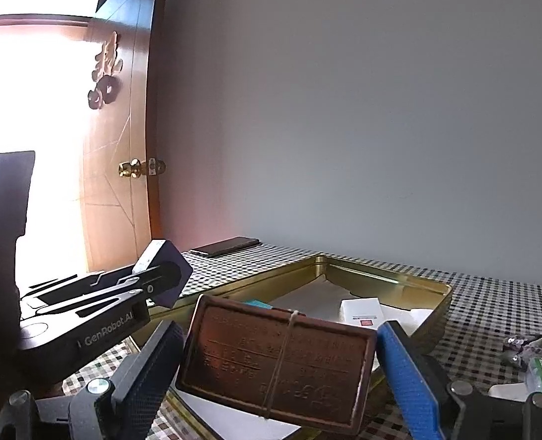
Q1. how far away is the surface at <196, 23> from the camera in this shot
[centimetres] Round it. Tell me briefly.
A1. The camera is separated from the surface at <196, 23> by 86 centimeters.

Q2. Camera distance of the surface at <527, 363> (centimetres)? Round it. Tell me briefly.
A2. The camera is separated from the surface at <527, 363> by 17 centimeters.

Q3. What is the depth value of the surface at <309, 294> (centimetres)? Round it. Tell me briefly.
A3. The range from the camera to the surface at <309, 294> is 38 centimeters.

Q4. Could you estimate how far the surface at <517, 279> is from the camera (centimetres)? Round it. Tell me briefly.
A4. The z-distance from the camera to the surface at <517, 279> is 40 centimeters.

